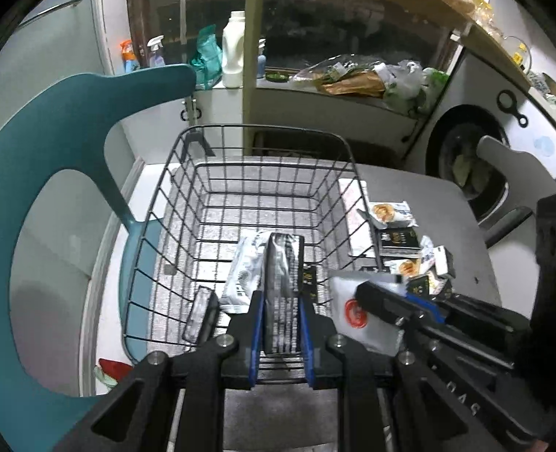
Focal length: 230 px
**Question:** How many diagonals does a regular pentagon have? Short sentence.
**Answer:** A regular pentagon has five diagonals.

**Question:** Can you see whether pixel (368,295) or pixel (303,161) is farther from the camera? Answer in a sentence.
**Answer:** Between pixel (368,295) and pixel (303,161), the one lying at greater depth is pixel (303,161).

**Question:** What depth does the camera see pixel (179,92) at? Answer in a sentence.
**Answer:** In this image, the depth of pixel (179,92) is roughly 276 mm.

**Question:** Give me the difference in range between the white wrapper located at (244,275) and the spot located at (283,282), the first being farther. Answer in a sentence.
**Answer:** The depth of the white wrapper located at (244,275) exceeds that of the spot located at (283,282) by 141 mm.

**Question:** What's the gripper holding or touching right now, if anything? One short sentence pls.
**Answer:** It looks to be holding a dark, shiny packet upright between its fingers, over the wire basket.

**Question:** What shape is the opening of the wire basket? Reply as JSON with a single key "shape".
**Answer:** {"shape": "rounded rectangle"}

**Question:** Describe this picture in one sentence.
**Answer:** A black robot gripper reaches over a wire basket with a few packets in it, with more small packages on the dark table to the right, a teal chair on the left, and bottles and plastic bags on a ledge behind.

